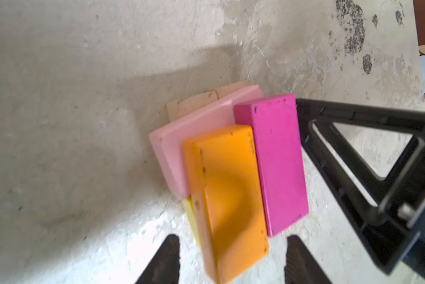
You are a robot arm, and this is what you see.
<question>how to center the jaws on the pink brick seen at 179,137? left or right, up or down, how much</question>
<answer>Left: 0.9 inches; up: 1.1 inches</answer>
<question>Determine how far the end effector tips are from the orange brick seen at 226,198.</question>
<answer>0.7 inches</answer>
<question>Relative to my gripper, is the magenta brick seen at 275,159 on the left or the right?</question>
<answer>Right</answer>
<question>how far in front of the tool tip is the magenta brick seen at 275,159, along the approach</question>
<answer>1.4 inches</answer>
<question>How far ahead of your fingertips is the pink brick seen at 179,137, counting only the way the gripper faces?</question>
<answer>1.2 inches</answer>
